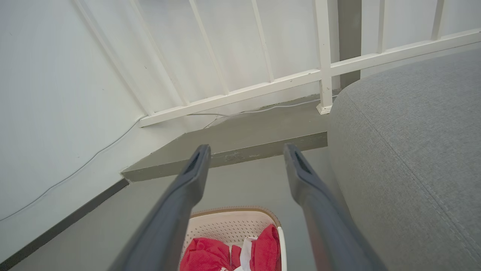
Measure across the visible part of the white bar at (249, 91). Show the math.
Actual span ≈ 81.8 cm
Edges: (140, 121), (320, 73)
Span in the image = √((320 - 140)² + (121 - 73)²) = 186 px
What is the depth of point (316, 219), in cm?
6.9
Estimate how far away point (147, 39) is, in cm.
81.3
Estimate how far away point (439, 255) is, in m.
0.157
